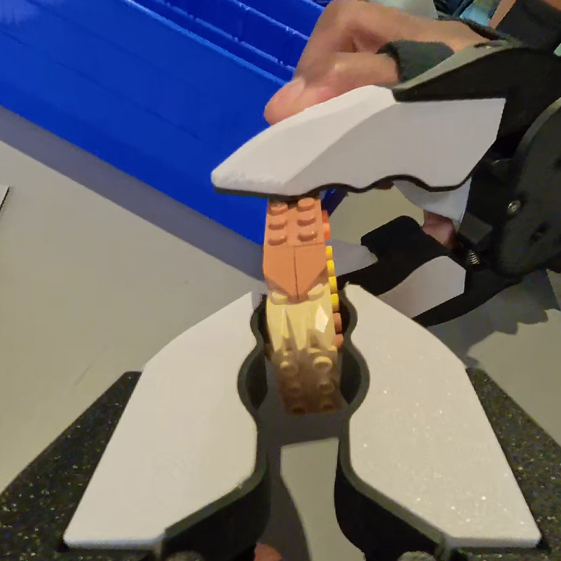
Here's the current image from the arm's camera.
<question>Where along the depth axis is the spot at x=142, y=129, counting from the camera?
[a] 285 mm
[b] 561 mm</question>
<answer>[a]</answer>
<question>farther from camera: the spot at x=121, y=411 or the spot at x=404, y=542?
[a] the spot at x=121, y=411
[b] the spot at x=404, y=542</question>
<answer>[a]</answer>
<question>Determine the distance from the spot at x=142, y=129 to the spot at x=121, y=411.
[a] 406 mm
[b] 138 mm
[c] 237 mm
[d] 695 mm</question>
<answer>[c]</answer>
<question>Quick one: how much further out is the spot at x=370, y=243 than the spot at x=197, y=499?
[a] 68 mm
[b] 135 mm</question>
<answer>[b]</answer>
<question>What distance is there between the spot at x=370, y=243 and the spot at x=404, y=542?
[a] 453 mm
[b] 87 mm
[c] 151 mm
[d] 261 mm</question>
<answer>[c]</answer>
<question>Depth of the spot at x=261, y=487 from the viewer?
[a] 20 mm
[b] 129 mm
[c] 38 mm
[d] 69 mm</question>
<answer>[d]</answer>
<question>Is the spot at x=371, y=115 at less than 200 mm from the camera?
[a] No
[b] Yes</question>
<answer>[b]</answer>
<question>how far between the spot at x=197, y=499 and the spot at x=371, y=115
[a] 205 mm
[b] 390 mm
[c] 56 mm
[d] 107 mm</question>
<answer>[d]</answer>
